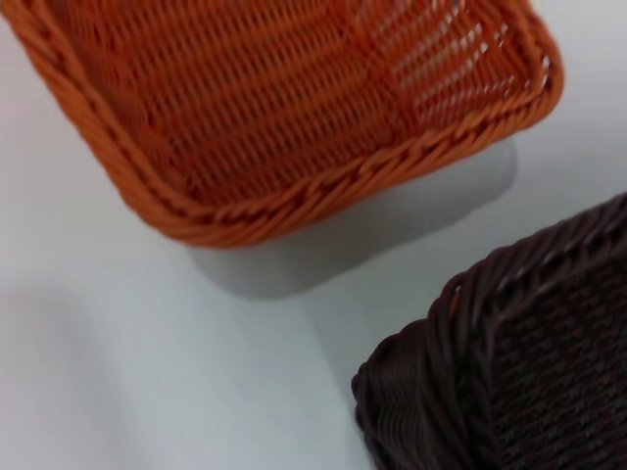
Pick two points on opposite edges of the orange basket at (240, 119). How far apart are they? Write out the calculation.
Real size ≈ 17.7 cm
Edges: (74, 123), (533, 123)
Size in the image = 533 − 74 = 459 px
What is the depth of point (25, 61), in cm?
29.4
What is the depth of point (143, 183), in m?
0.196
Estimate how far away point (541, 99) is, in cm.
25.2
